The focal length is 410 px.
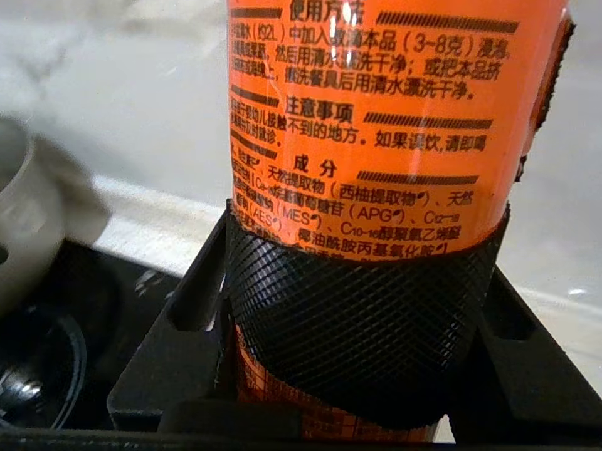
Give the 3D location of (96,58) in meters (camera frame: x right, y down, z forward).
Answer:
(-0.184, -0.150, 0.363)

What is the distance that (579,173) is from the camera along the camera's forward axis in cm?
27.1

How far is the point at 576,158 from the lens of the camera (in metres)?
0.265

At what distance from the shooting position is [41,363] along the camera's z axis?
1.156ft

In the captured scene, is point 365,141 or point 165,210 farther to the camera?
point 165,210

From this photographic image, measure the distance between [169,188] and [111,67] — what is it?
0.136 meters

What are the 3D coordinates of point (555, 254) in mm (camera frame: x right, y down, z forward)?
(202, 23, 322)

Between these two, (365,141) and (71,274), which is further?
(71,274)

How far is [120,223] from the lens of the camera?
0.499 metres

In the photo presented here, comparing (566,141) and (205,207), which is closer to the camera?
(566,141)

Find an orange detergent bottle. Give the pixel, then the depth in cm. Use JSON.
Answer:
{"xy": [371, 124], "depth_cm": 5.7}

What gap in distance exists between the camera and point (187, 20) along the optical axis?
304 millimetres

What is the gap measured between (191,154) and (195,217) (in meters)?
0.075

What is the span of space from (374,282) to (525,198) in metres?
0.282

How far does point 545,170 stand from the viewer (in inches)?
11.01

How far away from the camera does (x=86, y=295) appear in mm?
411

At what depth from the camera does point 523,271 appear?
1.136 ft

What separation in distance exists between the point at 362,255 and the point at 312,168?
0.051 ft
